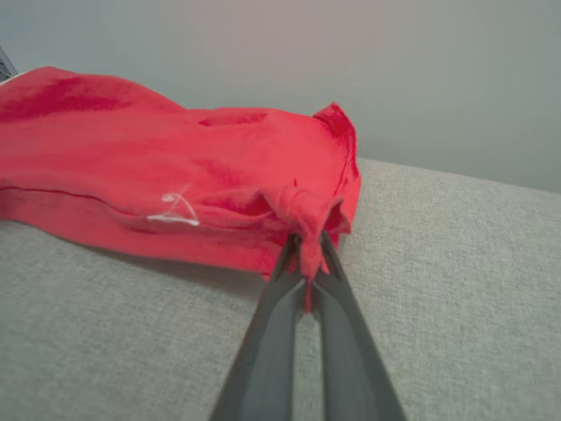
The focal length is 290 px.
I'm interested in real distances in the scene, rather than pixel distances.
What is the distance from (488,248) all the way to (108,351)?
22.3cm

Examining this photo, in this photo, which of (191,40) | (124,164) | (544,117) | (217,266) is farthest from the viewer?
(191,40)

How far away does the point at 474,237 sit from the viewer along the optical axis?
186 millimetres

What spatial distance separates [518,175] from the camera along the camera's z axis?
15.09 inches

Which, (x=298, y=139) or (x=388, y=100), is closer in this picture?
(x=298, y=139)

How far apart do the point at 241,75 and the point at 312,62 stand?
0.381ft

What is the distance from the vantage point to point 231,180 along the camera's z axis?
0.636 feet

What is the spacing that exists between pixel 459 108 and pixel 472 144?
0.060m

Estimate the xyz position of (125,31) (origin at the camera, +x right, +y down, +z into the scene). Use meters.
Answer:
(-0.246, -0.285, 0.458)

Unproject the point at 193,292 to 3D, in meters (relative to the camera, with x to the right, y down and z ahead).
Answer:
(-0.046, 0.043, 0.153)

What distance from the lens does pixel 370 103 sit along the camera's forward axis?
0.395m

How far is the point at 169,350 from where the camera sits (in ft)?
0.440

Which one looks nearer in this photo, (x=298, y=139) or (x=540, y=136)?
(x=298, y=139)

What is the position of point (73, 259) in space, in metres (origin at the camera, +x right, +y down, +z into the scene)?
(-0.117, 0.028, 0.167)

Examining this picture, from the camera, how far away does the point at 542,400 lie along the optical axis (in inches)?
4.70

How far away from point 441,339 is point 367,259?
0.055 m

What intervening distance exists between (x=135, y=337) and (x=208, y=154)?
5.13 inches

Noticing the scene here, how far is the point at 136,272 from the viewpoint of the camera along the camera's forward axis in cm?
16.1

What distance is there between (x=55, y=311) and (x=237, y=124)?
0.571 ft

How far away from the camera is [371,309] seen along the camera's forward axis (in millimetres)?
148

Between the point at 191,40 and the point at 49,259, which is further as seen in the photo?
the point at 191,40

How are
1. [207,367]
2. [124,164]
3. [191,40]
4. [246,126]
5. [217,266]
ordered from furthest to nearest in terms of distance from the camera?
[191,40] → [246,126] → [124,164] → [217,266] → [207,367]

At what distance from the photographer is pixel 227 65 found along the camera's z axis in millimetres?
436
